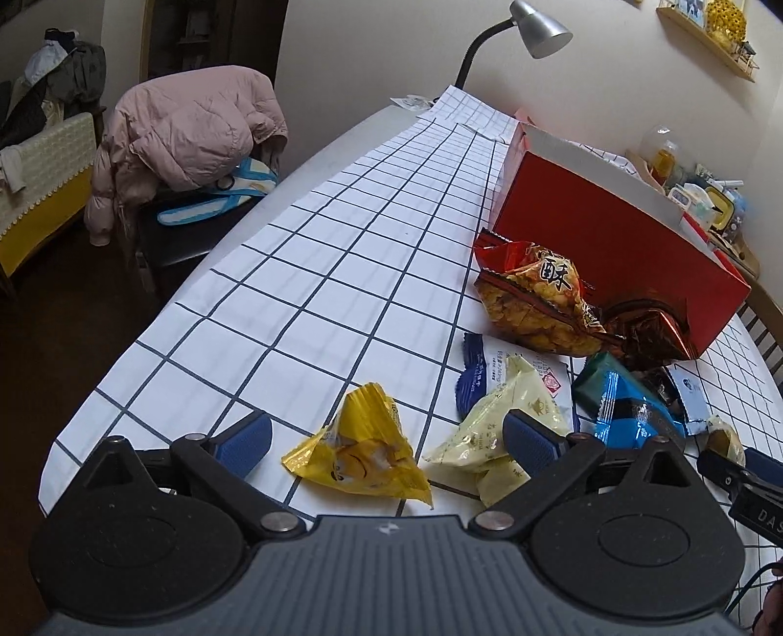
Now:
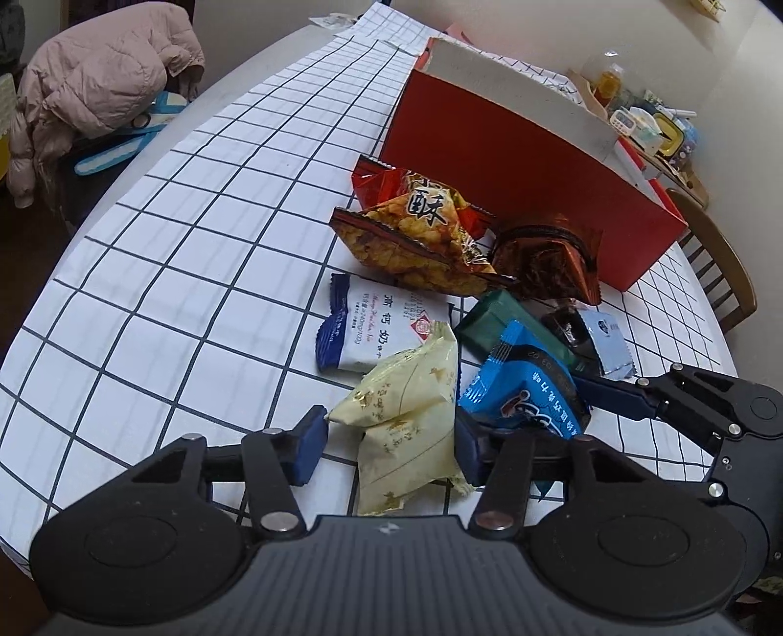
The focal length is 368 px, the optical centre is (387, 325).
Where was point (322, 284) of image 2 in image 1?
[455, 342]
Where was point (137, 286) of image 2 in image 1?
[274, 324]
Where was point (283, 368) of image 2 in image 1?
[427, 413]
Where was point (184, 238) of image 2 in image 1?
[318, 287]
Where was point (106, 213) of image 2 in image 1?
[232, 252]
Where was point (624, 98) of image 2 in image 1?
[678, 174]
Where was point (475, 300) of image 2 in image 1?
[585, 361]
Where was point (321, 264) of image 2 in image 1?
[451, 325]
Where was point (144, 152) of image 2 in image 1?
[262, 204]
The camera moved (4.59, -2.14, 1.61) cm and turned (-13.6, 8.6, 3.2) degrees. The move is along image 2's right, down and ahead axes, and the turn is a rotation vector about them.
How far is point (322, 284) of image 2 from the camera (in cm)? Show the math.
In image 1: (455, 342)
Lens distortion: small
Without the rotation = (455, 342) rotated by (13.6, -8.6, -3.2) degrees = (398, 252)
Disparity in x = 398 - 322 = 76 px
Pixels from centre = 398 - 387 = 11 px
Depth = (focal length * move right - pixels from centre * move ahead) / disparity = (368 * 4.59 - 11 * 1.61) / 76 = (1689.12 - 17.71) / 76 = 1671.41 / 76 = 22.0 cm
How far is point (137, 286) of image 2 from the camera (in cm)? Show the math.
In image 1: (274, 324)
Lens distortion: too large to triangulate
Depth ≈ 17.5 cm
